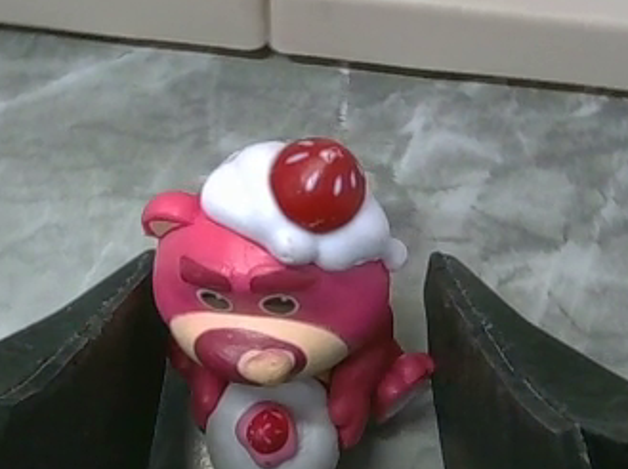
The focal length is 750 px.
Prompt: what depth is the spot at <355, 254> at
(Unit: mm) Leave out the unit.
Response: 102

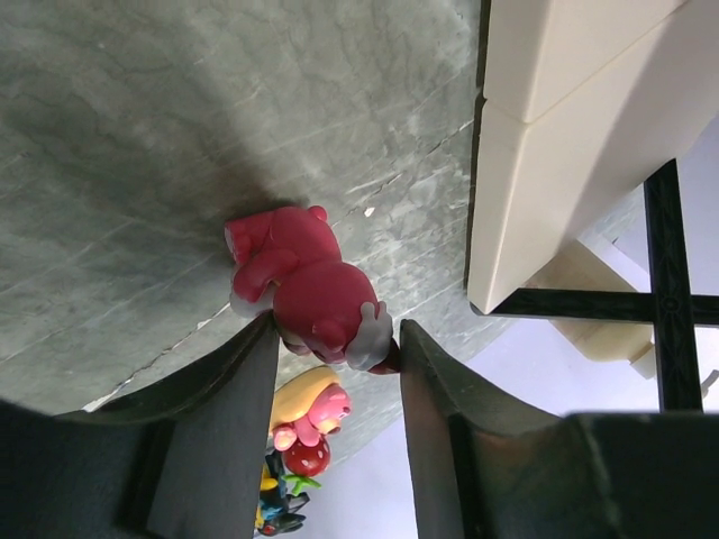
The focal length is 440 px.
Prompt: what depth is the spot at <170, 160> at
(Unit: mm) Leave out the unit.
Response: 115

